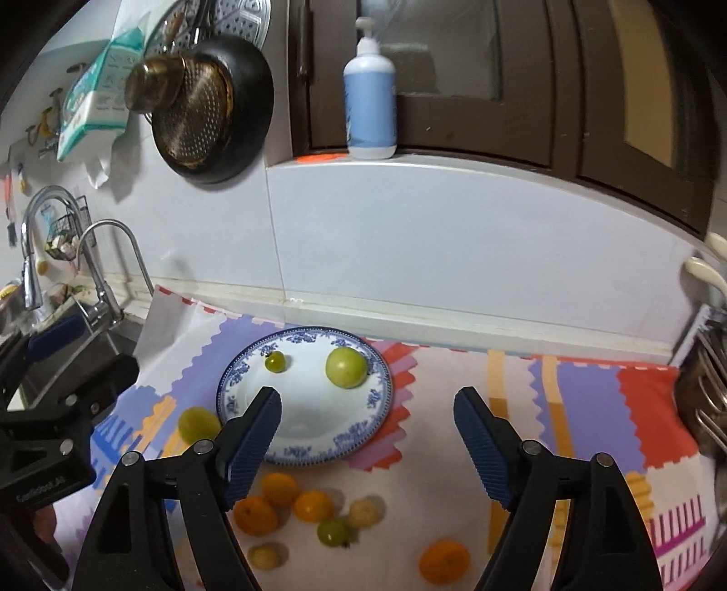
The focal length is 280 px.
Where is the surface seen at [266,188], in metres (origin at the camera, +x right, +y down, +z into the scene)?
(-0.133, -0.163, 0.325)

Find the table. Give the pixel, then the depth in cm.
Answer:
[591,409], 27.2 cm

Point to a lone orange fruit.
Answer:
(444, 560)

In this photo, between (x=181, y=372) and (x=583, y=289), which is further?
(x=181, y=372)

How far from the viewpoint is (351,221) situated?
1.076 ft

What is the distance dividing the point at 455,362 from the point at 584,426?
205 mm

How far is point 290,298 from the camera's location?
423 millimetres

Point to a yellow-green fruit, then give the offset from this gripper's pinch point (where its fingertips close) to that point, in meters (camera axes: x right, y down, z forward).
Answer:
(198, 424), offset (-0.179, 0.080, 0.109)

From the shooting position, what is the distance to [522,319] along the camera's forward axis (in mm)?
344

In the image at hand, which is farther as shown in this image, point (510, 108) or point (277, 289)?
point (277, 289)

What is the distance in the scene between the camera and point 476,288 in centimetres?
33.8

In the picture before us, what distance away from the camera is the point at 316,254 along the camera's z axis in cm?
36.7

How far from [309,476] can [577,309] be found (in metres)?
0.394

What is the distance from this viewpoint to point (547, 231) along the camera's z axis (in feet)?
0.884

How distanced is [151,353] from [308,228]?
0.340 metres

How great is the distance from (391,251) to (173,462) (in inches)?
12.42

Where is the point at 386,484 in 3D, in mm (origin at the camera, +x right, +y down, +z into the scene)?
(19, 166, 234)

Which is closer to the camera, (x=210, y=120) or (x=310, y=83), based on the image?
(x=210, y=120)

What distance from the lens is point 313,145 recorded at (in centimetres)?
34.2

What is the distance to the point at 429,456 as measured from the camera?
10.15 inches
